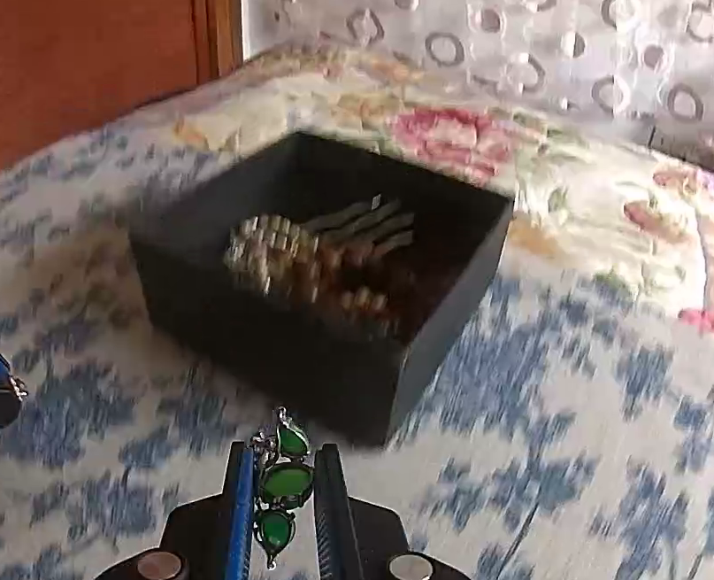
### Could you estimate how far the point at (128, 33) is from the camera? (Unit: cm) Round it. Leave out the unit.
104

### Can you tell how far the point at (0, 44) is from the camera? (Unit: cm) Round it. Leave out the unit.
74

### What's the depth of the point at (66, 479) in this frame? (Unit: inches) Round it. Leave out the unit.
7

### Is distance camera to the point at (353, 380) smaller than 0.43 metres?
Yep

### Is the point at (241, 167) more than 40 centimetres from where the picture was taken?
Nope

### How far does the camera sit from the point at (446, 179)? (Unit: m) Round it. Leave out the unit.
0.27

